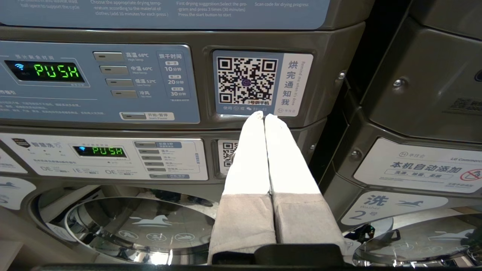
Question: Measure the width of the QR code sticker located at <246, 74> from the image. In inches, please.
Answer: Close to 2.4 inches.

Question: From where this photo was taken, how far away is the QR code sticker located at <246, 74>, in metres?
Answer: That's 0.256 metres.

